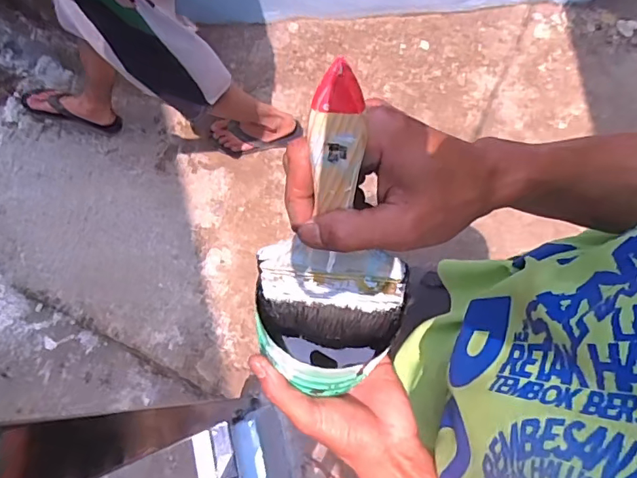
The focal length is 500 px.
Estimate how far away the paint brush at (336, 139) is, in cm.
29.4
